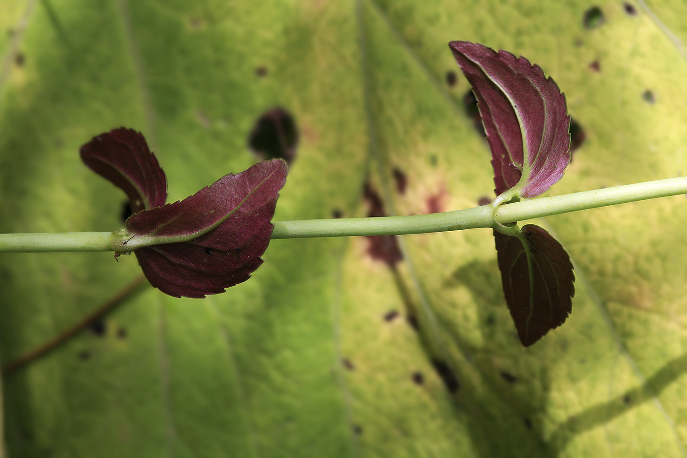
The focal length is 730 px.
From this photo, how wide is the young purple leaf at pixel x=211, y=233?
1.1 centimeters
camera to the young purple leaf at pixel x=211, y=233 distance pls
8.2 centimeters
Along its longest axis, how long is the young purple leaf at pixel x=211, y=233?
1.9 centimeters
